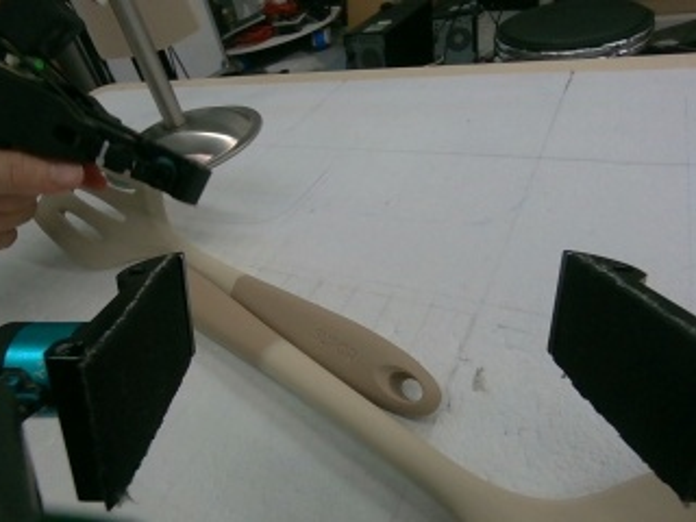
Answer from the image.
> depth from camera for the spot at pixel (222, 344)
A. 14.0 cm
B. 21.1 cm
B. 21.1 cm
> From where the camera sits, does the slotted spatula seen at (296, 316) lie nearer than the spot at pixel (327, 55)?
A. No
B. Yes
B. Yes
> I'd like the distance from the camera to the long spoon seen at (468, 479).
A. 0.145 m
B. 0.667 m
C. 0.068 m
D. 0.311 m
A. 0.145 m
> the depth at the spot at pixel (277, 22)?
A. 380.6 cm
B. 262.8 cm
B. 262.8 cm
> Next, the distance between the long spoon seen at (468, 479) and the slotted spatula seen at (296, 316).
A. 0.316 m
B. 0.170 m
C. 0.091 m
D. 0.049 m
C. 0.091 m
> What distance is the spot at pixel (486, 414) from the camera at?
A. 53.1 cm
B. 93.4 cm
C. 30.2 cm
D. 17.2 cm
D. 17.2 cm
